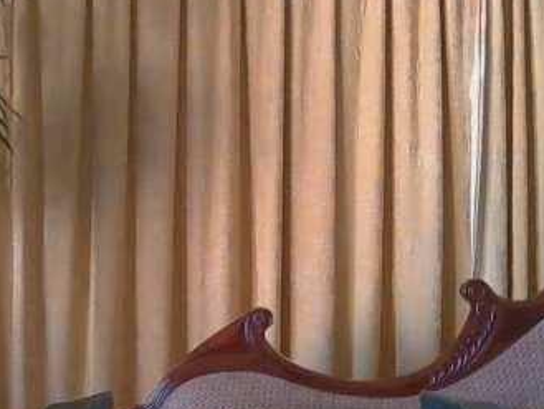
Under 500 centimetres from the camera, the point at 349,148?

Yes

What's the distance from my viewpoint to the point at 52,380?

218.3 centimetres

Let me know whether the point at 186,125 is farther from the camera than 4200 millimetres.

No

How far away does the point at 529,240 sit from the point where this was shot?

224.9 centimetres

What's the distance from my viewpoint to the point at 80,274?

221.7 centimetres

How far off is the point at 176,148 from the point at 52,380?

91.1 centimetres

